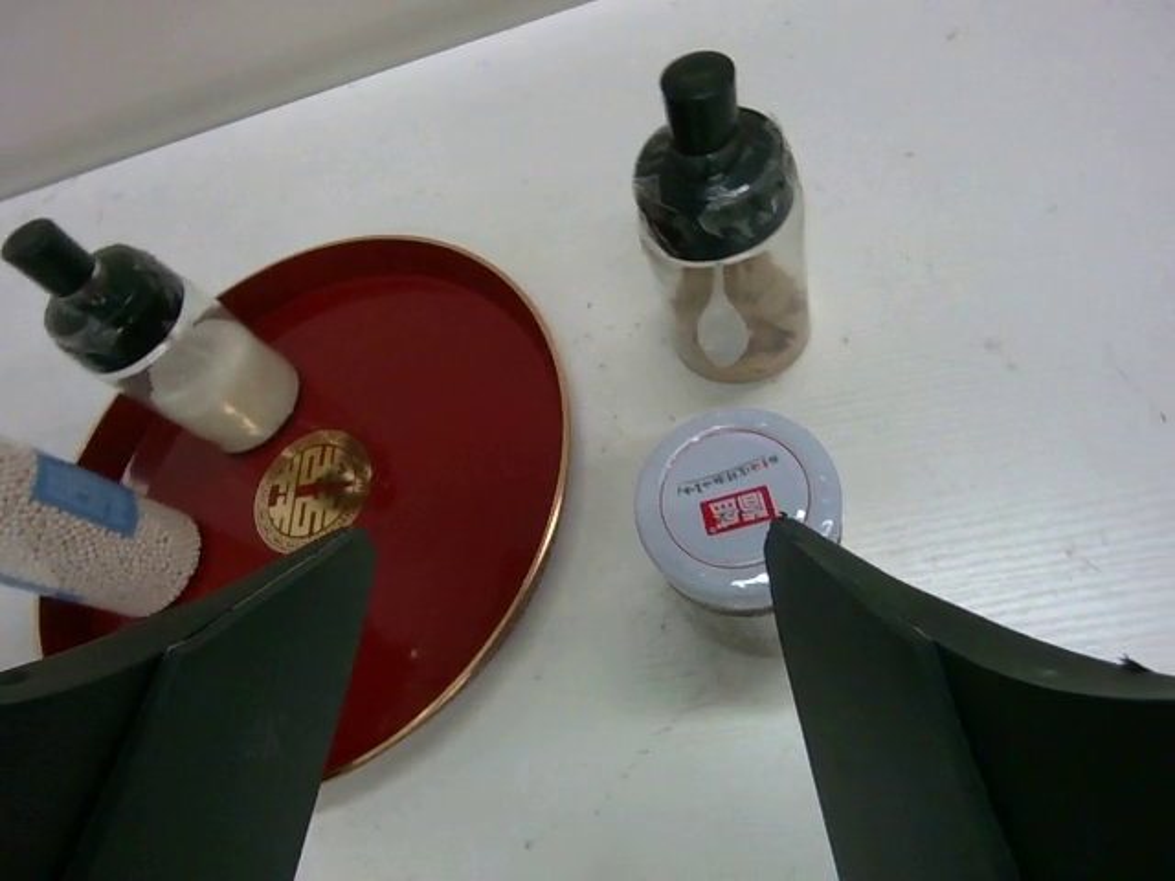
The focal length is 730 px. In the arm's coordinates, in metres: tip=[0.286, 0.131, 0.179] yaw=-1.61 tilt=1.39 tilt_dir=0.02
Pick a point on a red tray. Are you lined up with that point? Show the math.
Red tray: at (423, 356)
Where the gripper would land if lowered straight down: (702, 686)
Offset right in the picture ~ -0.137 m
Offset up in the picture ~ 0.183 m
Picture right, in the arm's axes = (cos(yaw), sin(yaw)) = (cos(-1.61), sin(-1.61)) = (-0.039, -0.999)
Picture up, in the arm's axes = (-sin(yaw), cos(yaw)) = (0.999, -0.039)
Move = offset right * picture right + offset up * picture up = -0.137 * (-0.039, -0.999) + 0.183 * (0.999, -0.039) = (0.188, 0.130) m
Target = tip + move = (0.286, 0.131) + (0.188, 0.130) = (0.474, 0.261) m
Distance to move = sqrt(0.188**2 + 0.130**2) = 0.229 m
Lined up (within 0.02 m)? 0.229 >= 0.02, so no
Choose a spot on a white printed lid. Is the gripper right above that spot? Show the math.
White printed lid: at (737, 468)
Where the gripper would land if lowered straight down: (702, 686)
Offset right in the picture ~ 0.030 m
Offset up in the picture ~ 0.043 m
Picture right, in the arm's axes = (cos(yaw), sin(yaw)) = (cos(-1.61), sin(-1.61)) = (-0.039, -0.999)
Picture up, in the arm's axes = (-sin(yaw), cos(yaw)) = (0.999, -0.039)
Move = offset right * picture right + offset up * picture up = 0.030 * (-0.039, -0.999) + 0.043 * (0.999, -0.039) = (0.042, -0.032) m
Target = tip + move = (0.286, 0.131) + (0.042, -0.032) = (0.328, 0.099) m
Distance to move = sqrt(0.042**2 + (-0.032)**2) = 0.053 m
Lined up (within 0.02 m)? 0.053 >= 0.02, so no
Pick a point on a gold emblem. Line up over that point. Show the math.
Gold emblem: at (313, 494)
Where the gripper would land if lowered straight down: (702, 686)
Offset right in the picture ~ -0.194 m
Offset up in the picture ~ 0.107 m
Picture right, in the arm's axes = (cos(yaw), sin(yaw)) = (cos(-1.61), sin(-1.61)) = (-0.039, -0.999)
Picture up, in the arm's axes = (-sin(yaw), cos(yaw)) = (0.999, -0.039)
Move = offset right * picture right + offset up * picture up = -0.194 * (-0.039, -0.999) + 0.107 * (0.999, -0.039) = (0.114, 0.190) m
Target = tip + move = (0.286, 0.131) + (0.114, 0.190) = (0.400, 0.321) m
Distance to move = sqrt(0.114**2 + 0.190**2) = 0.222 m
Lined up already (within 0.02 m)? 0.222 >= 0.02, so no
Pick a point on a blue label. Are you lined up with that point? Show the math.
Blue label: at (63, 485)
Where the gripper would land if lowered straight down: (702, 686)
Offset right in the picture ~ -0.256 m
Offset up in the picture ~ 0.084 m
Picture right, in the arm's axes = (cos(yaw), sin(yaw)) = (cos(-1.61), sin(-1.61)) = (-0.039, -0.999)
Picture up, in the arm's axes = (-sin(yaw), cos(yaw)) = (0.999, -0.039)
Move = offset right * picture right + offset up * picture up = -0.256 * (-0.039, -0.999) + 0.084 * (0.999, -0.039) = (0.094, 0.252) m
Target = tip + move = (0.286, 0.131) + (0.094, 0.252) = (0.380, 0.383) m
Distance to move = sqrt(0.094**2 + 0.252**2) = 0.269 m
Lined up (within 0.02 m)? 0.269 >= 0.02, so no
